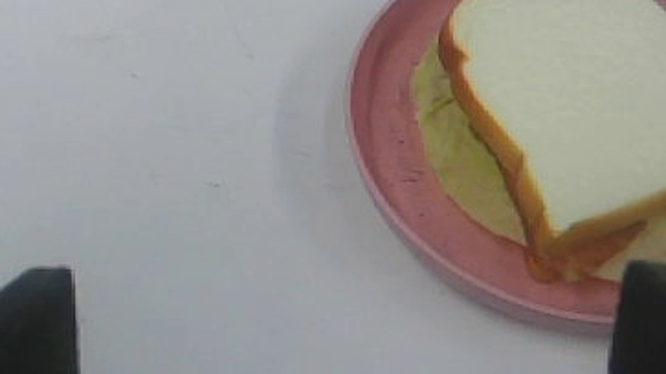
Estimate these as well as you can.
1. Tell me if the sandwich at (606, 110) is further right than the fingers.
yes
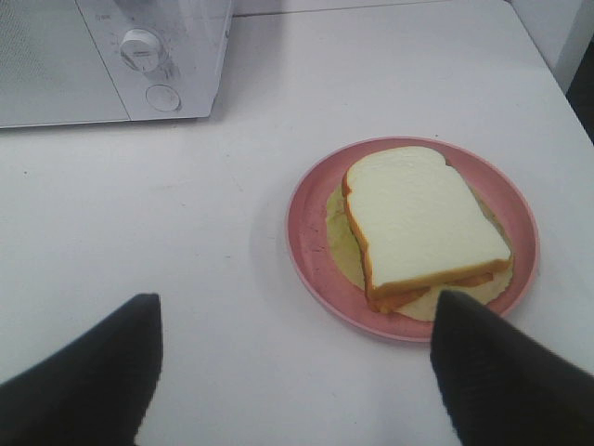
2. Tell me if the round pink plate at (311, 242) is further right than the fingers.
yes
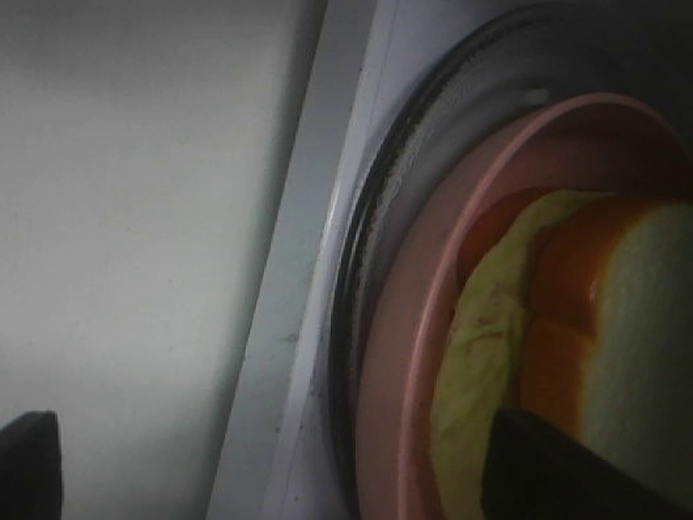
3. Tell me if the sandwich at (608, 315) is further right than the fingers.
yes
